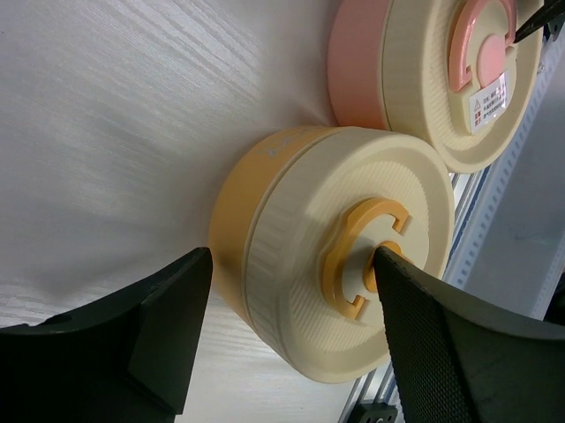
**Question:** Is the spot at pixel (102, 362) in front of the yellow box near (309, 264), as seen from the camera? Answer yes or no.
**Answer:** yes

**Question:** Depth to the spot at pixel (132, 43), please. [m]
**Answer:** Estimated at 0.128 meters.

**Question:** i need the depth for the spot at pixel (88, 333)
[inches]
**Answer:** About 2.5 inches from the camera.

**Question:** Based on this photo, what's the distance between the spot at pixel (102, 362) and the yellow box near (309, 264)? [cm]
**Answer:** roughly 7.6 centimeters

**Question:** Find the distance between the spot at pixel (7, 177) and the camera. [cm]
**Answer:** 11.4 centimeters, roughly.

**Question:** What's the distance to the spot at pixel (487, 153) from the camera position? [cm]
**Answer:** 19.7 centimeters, roughly.

